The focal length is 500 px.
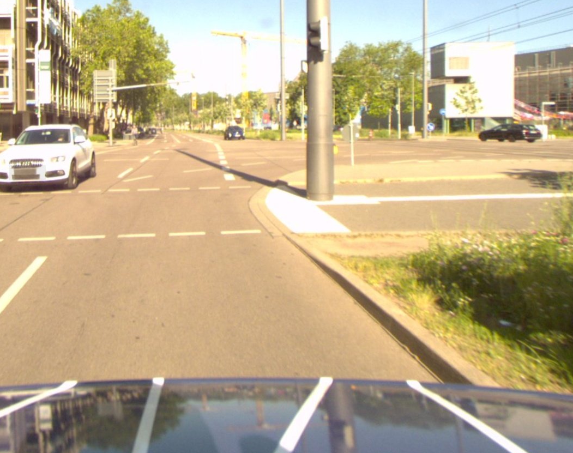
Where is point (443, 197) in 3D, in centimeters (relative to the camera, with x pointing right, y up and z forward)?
(291, 66, 1091)

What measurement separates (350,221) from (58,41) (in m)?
56.9

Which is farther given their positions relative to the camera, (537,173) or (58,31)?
(58,31)

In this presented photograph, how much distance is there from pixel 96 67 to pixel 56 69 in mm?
6735

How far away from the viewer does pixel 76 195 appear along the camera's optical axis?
11023 mm

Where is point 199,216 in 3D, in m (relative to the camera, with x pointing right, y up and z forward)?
(-1.53, 0.14, 8.58)

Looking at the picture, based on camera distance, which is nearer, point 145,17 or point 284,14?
point 284,14

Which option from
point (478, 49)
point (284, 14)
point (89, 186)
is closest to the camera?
point (89, 186)

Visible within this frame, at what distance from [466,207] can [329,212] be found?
2.39m

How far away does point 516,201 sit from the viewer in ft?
33.9

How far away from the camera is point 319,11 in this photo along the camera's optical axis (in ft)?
28.6

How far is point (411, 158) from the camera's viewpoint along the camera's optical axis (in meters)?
21.5

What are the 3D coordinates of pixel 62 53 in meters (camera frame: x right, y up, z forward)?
(-25.63, 19.44, 51.06)

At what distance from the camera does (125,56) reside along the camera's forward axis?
4962cm

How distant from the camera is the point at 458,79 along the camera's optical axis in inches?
3219

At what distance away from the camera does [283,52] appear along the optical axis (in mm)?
43571

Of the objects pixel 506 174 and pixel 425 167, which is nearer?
pixel 506 174

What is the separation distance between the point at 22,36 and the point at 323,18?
43.1 meters

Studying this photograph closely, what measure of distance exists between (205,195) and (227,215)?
2.47m

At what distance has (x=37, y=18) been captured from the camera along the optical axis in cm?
4116

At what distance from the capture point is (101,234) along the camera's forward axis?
23.7 ft

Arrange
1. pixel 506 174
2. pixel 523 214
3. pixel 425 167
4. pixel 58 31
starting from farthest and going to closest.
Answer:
pixel 58 31 > pixel 425 167 > pixel 506 174 > pixel 523 214

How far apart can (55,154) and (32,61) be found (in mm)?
38674
